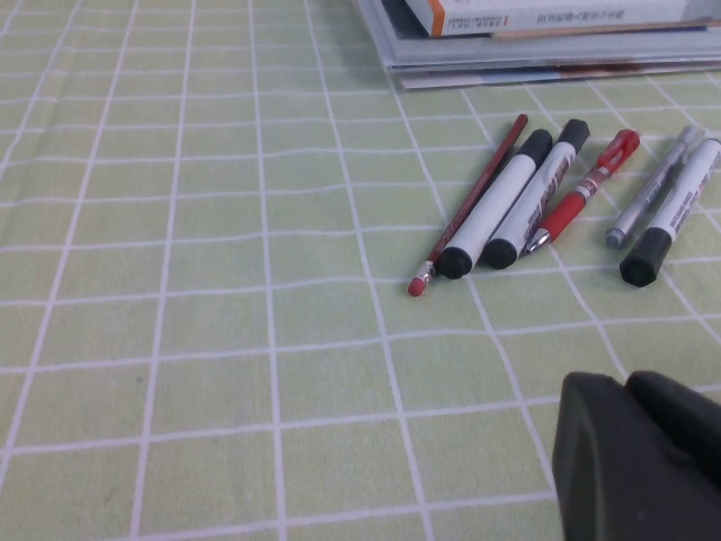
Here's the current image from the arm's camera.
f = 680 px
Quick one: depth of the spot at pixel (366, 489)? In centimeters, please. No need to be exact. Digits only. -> 24
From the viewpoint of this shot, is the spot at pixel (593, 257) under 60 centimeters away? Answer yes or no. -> yes
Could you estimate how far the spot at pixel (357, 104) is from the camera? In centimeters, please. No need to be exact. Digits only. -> 46
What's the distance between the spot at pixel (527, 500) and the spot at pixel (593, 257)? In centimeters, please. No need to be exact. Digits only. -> 15
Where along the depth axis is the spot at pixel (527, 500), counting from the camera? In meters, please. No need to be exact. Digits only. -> 0.24
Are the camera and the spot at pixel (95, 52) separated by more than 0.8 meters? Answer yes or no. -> no
